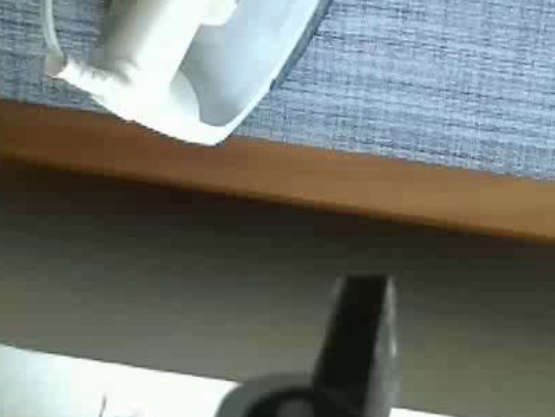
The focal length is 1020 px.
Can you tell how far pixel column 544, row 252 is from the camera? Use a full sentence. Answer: Along the camera's viewing axis, pixel column 544, row 252 is 79.2 cm out.
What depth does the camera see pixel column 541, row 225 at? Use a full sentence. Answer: From the lens, pixel column 541, row 225 is about 66.3 cm away.
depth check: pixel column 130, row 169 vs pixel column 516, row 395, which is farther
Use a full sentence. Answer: Looking at pixel column 130, row 169 and pixel column 516, row 395, the one further back is pixel column 130, row 169.
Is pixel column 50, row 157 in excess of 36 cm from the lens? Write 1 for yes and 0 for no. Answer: 1
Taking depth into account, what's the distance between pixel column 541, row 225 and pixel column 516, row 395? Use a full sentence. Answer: The real-world distance between pixel column 541, row 225 and pixel column 516, row 395 is approximately 13.2 cm.
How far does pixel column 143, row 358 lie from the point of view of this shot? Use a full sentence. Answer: The estimated depth of pixel column 143, row 358 from the camera is 60.7 cm.
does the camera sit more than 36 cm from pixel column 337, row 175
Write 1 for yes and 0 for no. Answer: 1
